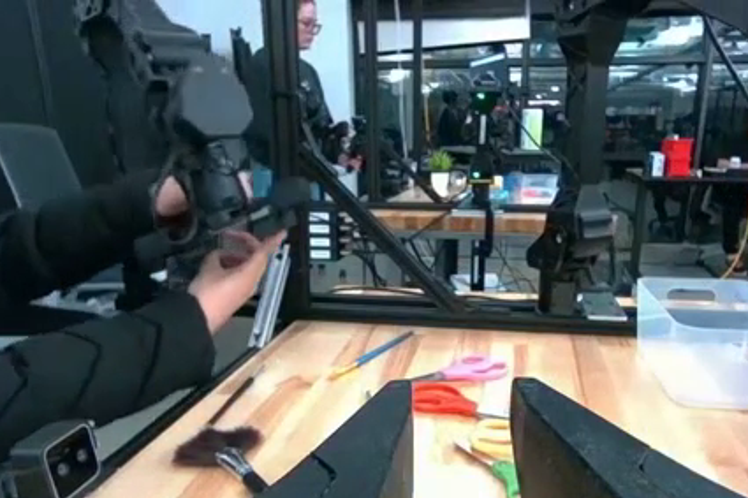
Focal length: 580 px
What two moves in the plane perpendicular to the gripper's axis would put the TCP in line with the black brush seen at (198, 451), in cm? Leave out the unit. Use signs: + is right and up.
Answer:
[-19.1, -21.2]
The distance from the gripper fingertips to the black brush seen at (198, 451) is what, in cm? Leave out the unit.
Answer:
41.6
